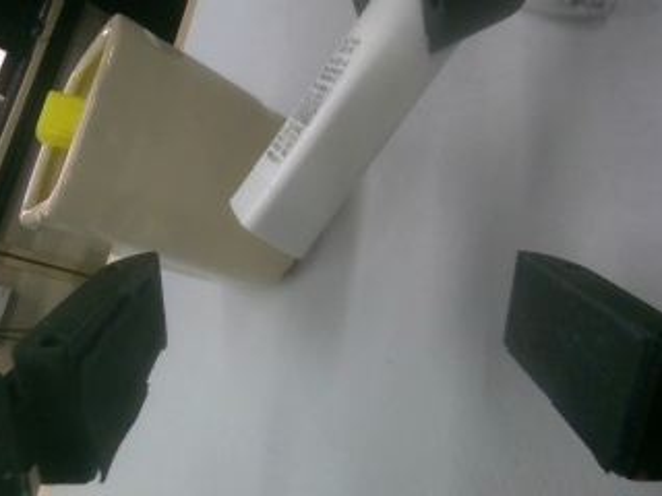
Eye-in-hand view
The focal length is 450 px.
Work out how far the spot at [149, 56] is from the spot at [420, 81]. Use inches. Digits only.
4.0

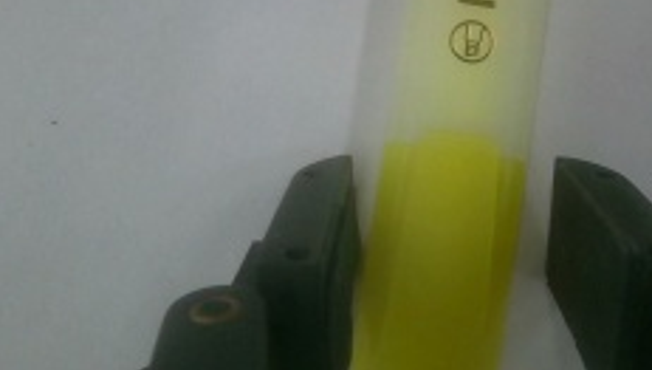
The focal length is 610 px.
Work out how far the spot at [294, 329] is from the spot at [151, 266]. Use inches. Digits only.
2.0

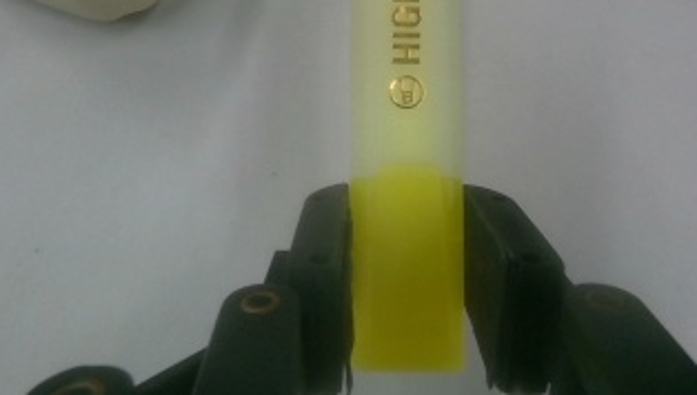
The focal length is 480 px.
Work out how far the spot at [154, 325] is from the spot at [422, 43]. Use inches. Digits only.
4.1

